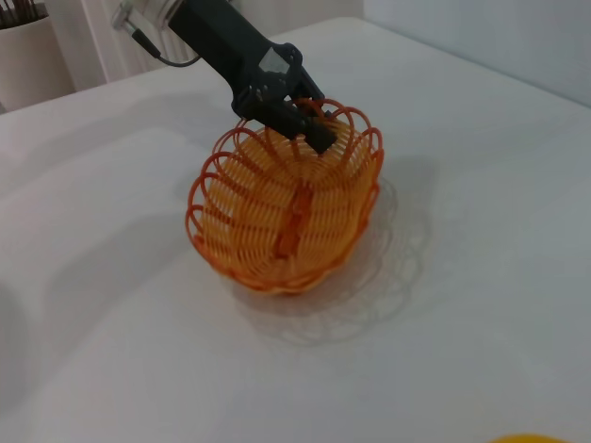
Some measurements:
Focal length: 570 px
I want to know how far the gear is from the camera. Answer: I can't find the gear in this picture.
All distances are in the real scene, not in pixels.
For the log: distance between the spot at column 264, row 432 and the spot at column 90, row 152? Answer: Approximately 15.9 inches.
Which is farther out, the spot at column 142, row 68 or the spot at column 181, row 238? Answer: The more distant is the spot at column 142, row 68.
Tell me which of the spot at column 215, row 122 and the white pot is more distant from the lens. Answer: The farther one is the white pot.
